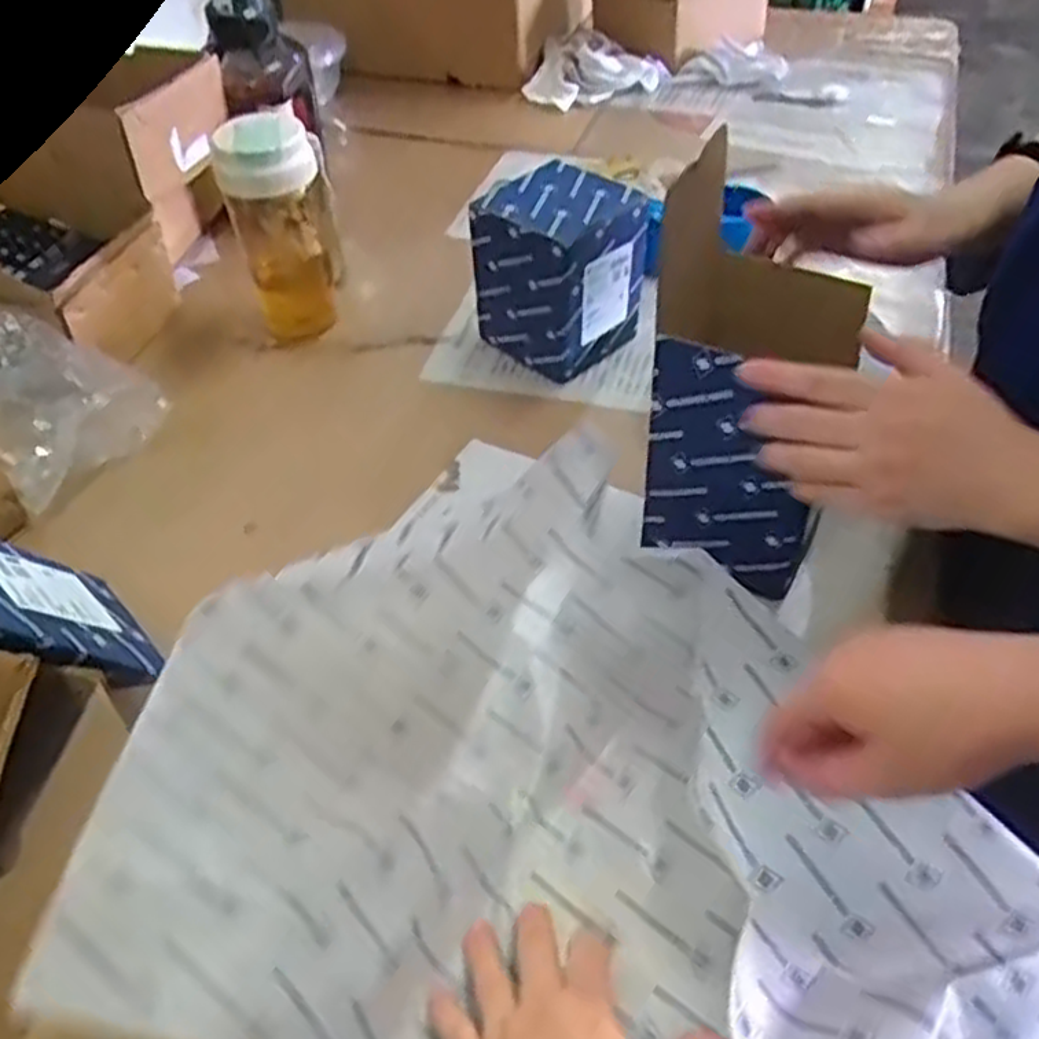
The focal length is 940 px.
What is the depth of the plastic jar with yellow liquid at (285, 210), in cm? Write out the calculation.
Edge pixels: (256, 112), (306, 339)
Real size ~ 20.3 cm
Apparent size = sqrt((306 - 256)**2 + (339 - 112)**2) = 232 px
Distance from the camera = focal length * real size / apparent size = 940 * 20.3 / 232 = 82.2 cm
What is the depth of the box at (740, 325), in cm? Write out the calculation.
Edge pixels: (725, 126), (666, 546)
Real size ~ 26.6 cm
Apparent size = sqrt((725 - 666)**2 + (546 - 126)**2) = 424 px
Distance from the camera = focal length * real size / apparent size = 940 * 26.6 / 424 = 59.0 cm
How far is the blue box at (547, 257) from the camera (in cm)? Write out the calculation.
Edge pixels: (558, 158), (558, 383)
Real size ~ 19.2 cm
Apparent size = 383 - 158 = 225 px
Distance from the camera = focal length * real size / apparent size = 940 * 19.2 / 225 = 80.2 cm
